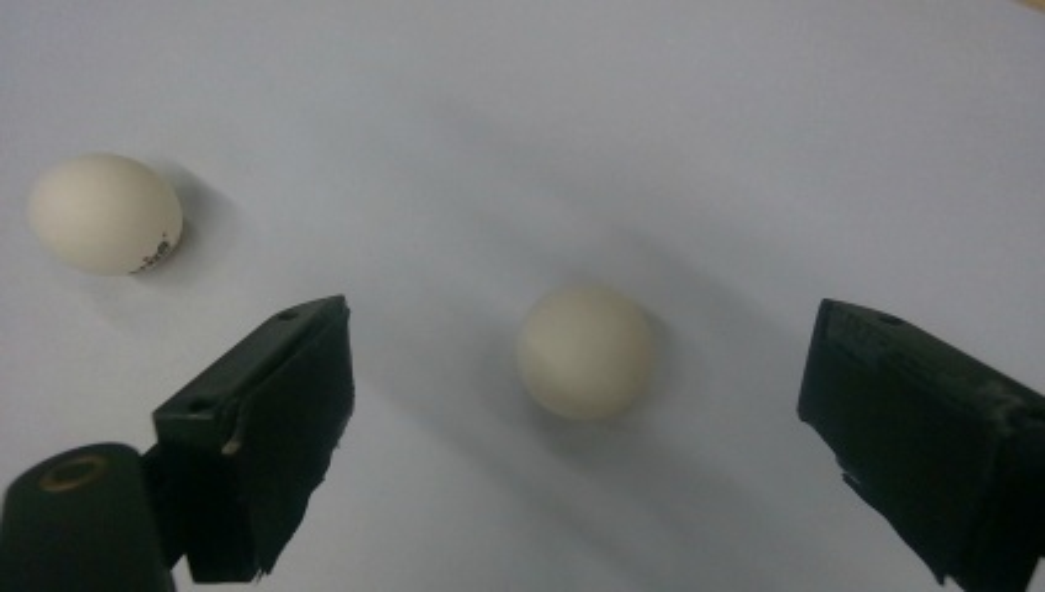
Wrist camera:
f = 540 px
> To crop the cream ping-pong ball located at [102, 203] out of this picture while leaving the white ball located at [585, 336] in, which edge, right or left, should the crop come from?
left
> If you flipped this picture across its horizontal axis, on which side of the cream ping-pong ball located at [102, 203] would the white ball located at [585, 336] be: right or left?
right
